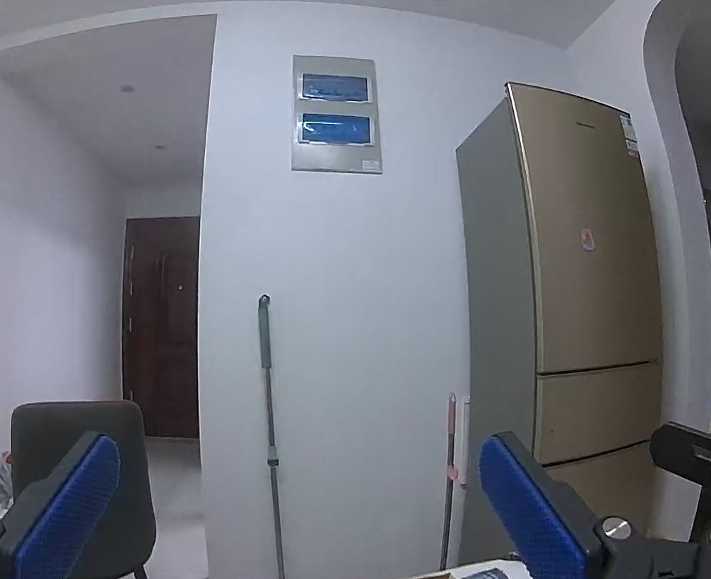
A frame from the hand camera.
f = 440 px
Q: Report the depth value at pixel 340,285. (Unit: m)
A: About 1.50 m.
Q: Report the depth value at pixel 138,139. (Unit: m)
A: About 2.84 m.
Q: Report the depth value at pixel 37,194. (Unit: m)
A: About 2.17 m.
Q: Report the depth value at pixel 577,159. (Unit: m)
A: About 1.13 m.
Q: Report the depth value at pixel 216,124. (Unit: m)
A: About 1.48 m.
Q: Report the depth value at pixel 176,108. (Unit: m)
A: About 2.44 m.
